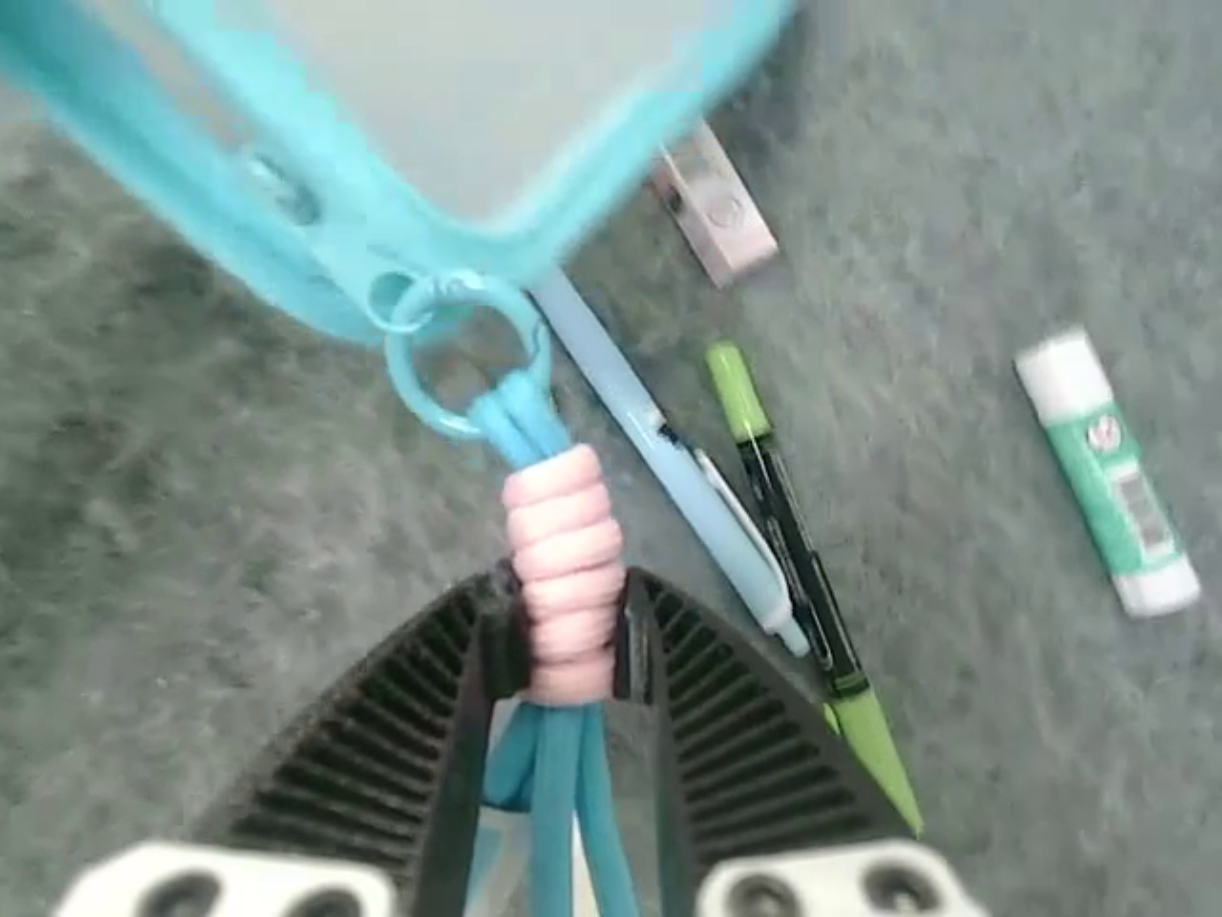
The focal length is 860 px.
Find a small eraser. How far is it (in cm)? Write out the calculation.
Pixel: (718, 205)
Opposite edges: (678, 224), (744, 185)
Span in the image = √((744 − 678)² + (224 − 185)²) = 77 px
Actual span ≈ 2.1 cm
Distance = focal length × actual span / span in the image = 860 × 2.1 / 77 = 23.5 cm
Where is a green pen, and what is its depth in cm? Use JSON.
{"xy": [802, 556], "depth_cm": 23.0}
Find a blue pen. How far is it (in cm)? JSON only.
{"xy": [671, 461], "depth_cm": 22.5}
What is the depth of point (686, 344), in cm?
24.0
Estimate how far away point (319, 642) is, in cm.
21.1
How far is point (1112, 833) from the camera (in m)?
0.239
